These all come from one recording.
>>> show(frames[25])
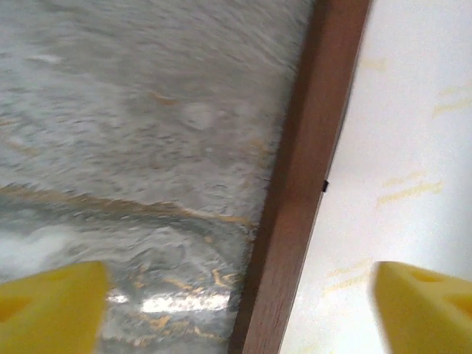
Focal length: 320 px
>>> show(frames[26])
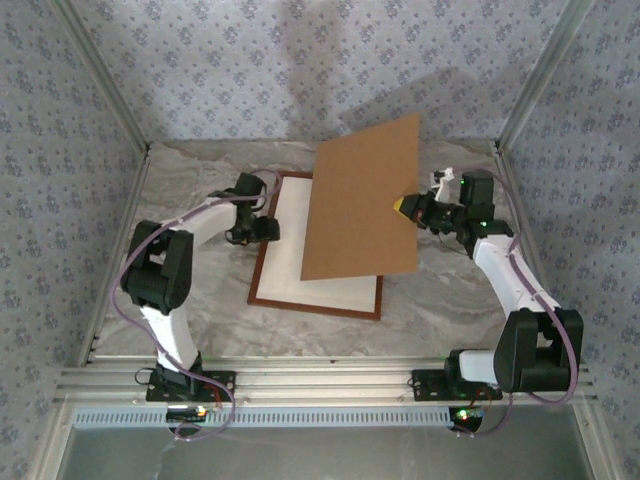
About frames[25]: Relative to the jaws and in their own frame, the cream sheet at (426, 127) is 8.1 centimeters to the right, 2.5 centimeters up and 6.2 centimeters forward.
